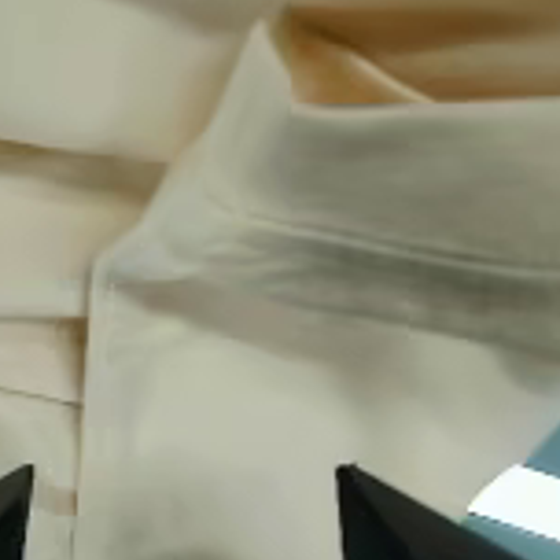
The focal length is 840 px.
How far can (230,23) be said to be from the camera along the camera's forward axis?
211 mm

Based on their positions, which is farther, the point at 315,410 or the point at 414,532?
the point at 315,410

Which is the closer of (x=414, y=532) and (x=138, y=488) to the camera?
(x=414, y=532)

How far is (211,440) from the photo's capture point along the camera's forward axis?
0.269 metres

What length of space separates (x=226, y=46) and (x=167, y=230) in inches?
1.95

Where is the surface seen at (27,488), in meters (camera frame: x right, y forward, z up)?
(-0.055, 0.178, -0.046)

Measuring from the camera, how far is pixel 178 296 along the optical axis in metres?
0.249

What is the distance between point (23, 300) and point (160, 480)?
7.6cm

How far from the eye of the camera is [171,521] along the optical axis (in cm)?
27.6

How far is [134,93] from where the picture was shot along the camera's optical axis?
0.220m

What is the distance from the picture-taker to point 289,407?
0.264 meters

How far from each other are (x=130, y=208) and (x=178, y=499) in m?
0.100

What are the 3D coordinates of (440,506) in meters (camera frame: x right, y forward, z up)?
(0.051, 0.273, -0.072)

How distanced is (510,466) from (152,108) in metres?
0.152

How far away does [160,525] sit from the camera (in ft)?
0.906

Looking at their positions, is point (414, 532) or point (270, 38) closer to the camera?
point (414, 532)

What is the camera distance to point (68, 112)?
0.221 m

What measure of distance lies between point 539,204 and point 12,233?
0.143 metres

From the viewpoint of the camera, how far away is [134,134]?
22.5 cm

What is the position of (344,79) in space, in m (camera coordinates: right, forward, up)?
(0.016, 0.217, 0.050)

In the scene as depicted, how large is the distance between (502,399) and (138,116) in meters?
0.133
